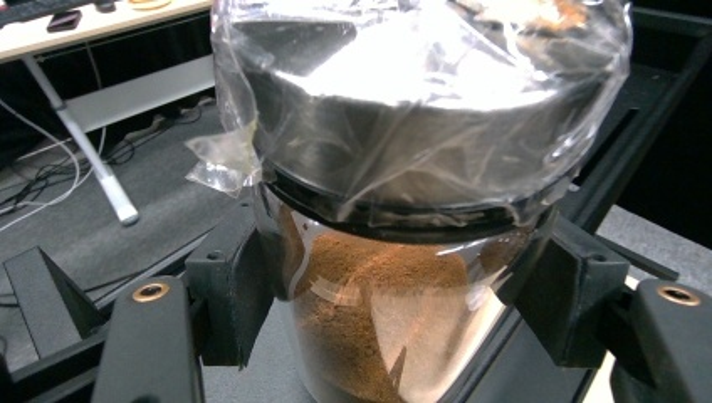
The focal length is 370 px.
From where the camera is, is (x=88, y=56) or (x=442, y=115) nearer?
(x=442, y=115)

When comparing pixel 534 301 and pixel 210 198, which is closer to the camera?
pixel 534 301

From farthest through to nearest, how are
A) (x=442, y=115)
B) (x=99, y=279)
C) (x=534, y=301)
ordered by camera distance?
(x=99, y=279)
(x=534, y=301)
(x=442, y=115)

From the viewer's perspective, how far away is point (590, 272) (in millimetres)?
71

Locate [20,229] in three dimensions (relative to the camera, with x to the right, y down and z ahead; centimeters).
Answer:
(-140.9, 11.5, 152.0)

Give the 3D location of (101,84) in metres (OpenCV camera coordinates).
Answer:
(-1.128, -0.519, 1.601)

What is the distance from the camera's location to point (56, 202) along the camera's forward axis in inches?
63.98

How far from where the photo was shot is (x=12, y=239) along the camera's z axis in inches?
58.34

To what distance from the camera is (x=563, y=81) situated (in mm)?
50

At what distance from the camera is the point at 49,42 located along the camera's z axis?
1110 millimetres

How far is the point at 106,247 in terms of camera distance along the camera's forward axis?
1431 millimetres

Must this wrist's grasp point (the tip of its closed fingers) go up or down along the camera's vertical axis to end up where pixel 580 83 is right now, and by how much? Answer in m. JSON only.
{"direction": "up", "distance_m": 0.024}

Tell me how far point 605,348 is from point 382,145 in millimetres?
68

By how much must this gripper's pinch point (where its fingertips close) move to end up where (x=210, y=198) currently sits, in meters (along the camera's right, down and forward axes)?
(-0.650, -0.020, 1.489)

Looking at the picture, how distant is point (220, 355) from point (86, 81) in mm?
1957

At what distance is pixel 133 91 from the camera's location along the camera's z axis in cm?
164.4

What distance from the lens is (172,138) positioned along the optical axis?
193.1 cm

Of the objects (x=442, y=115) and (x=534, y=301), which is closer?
(x=442, y=115)

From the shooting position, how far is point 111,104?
1.618m

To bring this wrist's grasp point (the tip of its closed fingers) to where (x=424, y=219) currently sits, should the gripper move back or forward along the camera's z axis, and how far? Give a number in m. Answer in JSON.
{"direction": "back", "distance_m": 0.057}

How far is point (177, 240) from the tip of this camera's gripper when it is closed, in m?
1.517

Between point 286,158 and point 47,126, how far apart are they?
2.140m

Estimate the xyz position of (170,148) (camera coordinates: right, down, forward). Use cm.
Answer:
(-95.7, -27.5, 187.0)

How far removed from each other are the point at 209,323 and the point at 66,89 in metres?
1.960

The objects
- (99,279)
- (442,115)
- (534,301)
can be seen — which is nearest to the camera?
(442,115)

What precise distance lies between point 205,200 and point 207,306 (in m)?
1.645

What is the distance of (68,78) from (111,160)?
427 millimetres
